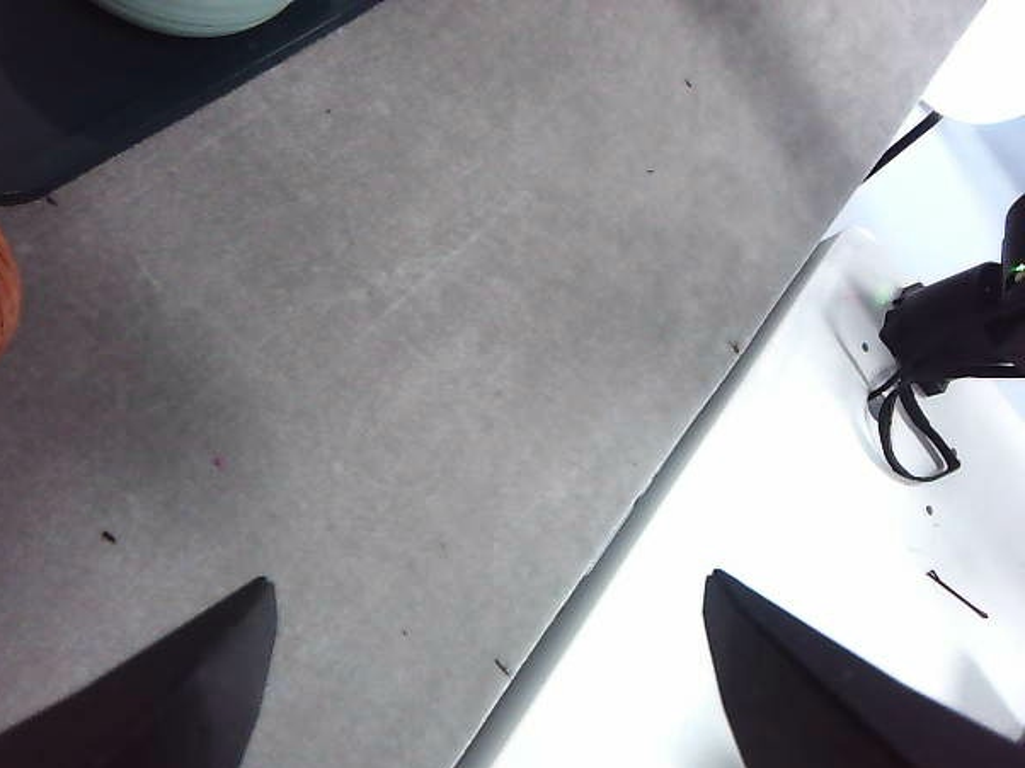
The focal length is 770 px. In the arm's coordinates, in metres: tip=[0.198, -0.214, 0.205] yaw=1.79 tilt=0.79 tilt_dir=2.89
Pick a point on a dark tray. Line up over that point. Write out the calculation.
Dark tray: pixel (50, 85)
Where the gripper would land: (283, 640)
Offset right in the picture ≈ -0.104 m
Offset up in the picture ≈ 0.194 m
Picture right, in the arm's axes = (cos(yaw), sin(yaw)) = (cos(1.79), sin(1.79)) = (-0.217, 0.976)
Picture up, in the arm's axes = (-sin(yaw), cos(yaw)) = (-0.976, -0.217)
Move = offset right × picture right + offset up × picture up = -0.104 × (-0.217, 0.976) + 0.194 × (-0.976, -0.217) = (-0.167, -0.144) m
New position = tip + move = (0.198, -0.214) + (-0.167, -0.144) = (0.031, -0.358) m
Length of the move = √((-0.167)² + (-0.144)²) = 0.221 m
Lined up to begin with (within 0.02 m)? 0.221 ≥ 0.02, so no
